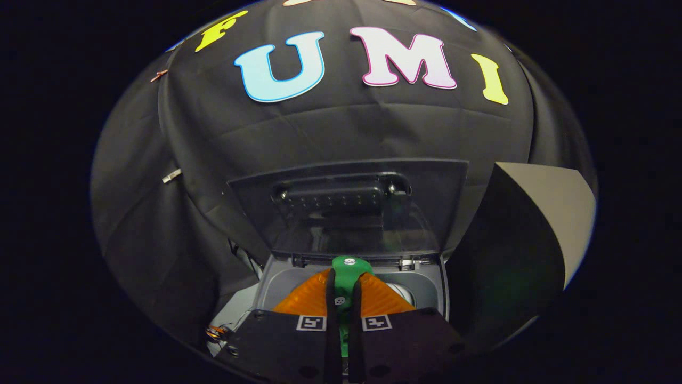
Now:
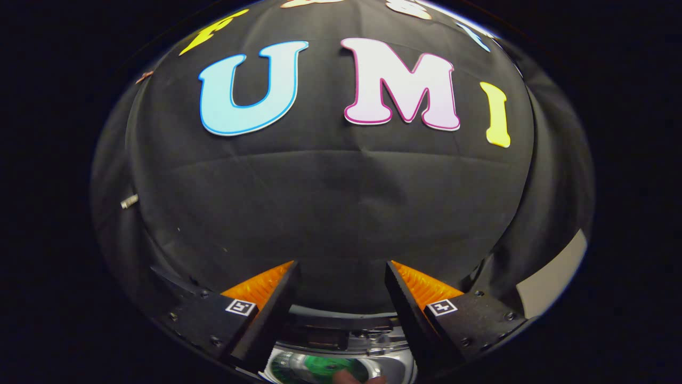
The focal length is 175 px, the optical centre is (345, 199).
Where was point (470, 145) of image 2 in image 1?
[470, 101]
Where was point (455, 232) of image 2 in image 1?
[467, 173]
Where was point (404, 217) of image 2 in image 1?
[419, 155]
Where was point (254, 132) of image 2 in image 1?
[295, 97]
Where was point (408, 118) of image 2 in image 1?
[411, 80]
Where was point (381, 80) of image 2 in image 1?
[386, 55]
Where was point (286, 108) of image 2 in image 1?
[318, 79]
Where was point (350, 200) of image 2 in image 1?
[375, 141]
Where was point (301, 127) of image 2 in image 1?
[332, 91]
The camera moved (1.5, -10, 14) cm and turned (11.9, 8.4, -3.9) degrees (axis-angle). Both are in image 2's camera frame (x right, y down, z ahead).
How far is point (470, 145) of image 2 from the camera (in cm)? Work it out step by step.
Same point in image 1: (470, 101)
Lens distortion: too large to triangulate
Depth by eye ~ 42.0 cm
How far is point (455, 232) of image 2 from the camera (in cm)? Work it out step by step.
Same point in image 1: (467, 173)
Lens distortion: too large to triangulate
Depth by eye ~ 56.0 cm
